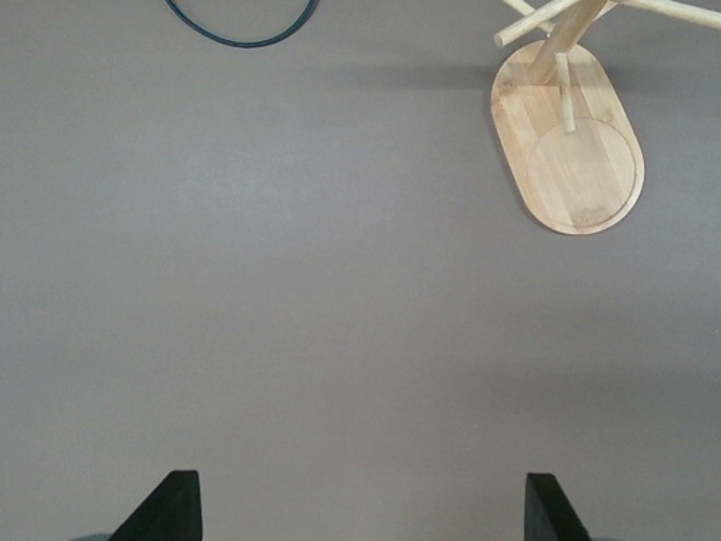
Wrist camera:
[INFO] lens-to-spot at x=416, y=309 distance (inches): 25.4
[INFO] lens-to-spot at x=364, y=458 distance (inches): 26.1
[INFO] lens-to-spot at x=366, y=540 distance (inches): 26.4
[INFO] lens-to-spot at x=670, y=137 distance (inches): 23.5
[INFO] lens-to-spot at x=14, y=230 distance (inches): 27.7
